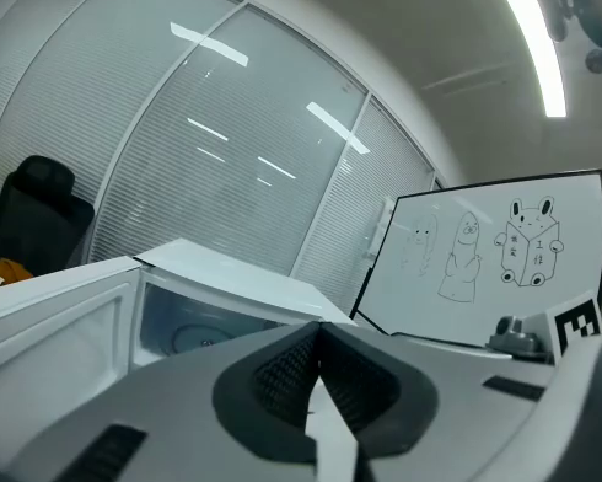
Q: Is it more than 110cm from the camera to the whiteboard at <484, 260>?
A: no
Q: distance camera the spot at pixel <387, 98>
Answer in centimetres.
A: ~132.4cm
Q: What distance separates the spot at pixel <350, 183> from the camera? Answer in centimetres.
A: ~125.1cm
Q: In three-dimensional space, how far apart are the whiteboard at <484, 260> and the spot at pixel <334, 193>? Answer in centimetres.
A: ~93.0cm
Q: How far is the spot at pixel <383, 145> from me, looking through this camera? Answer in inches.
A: ~53.1in
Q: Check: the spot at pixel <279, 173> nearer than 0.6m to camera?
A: no
